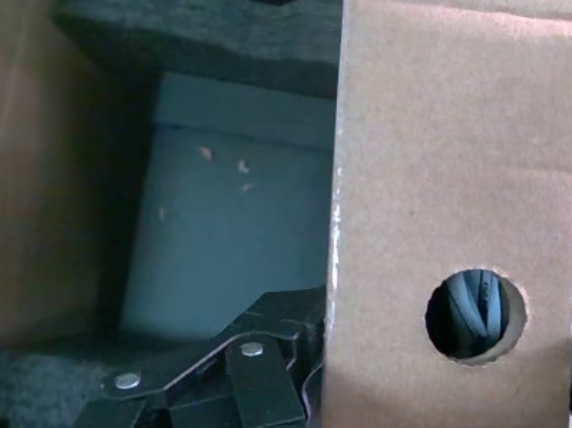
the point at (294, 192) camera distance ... 20 inches
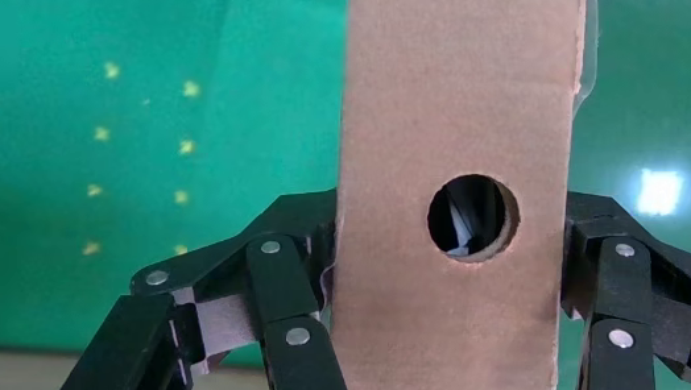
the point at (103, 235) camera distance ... 22 inches
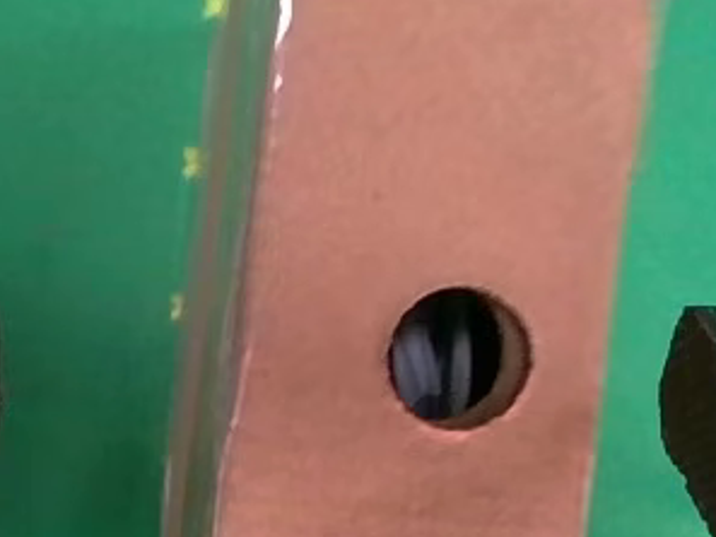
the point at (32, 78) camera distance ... 15 inches
